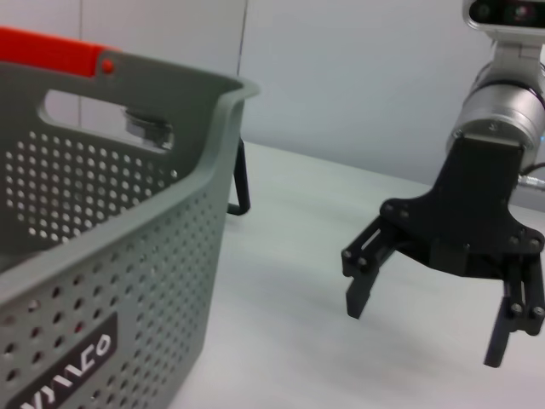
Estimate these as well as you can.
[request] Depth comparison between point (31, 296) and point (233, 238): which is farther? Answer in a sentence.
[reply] Point (233, 238) is the farther one.
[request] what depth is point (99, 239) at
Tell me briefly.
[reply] Approximately 0.182 metres.
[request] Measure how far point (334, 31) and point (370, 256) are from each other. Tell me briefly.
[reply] roughly 0.558 metres
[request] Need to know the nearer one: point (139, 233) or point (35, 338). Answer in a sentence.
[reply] Point (35, 338) is nearer the lens.
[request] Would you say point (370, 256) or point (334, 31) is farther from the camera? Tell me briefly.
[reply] Point (334, 31).
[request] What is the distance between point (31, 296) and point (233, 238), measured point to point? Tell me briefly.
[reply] Roughly 0.391 metres in a straight line.
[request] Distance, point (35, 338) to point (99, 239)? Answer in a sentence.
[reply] I'd say 0.038 metres.
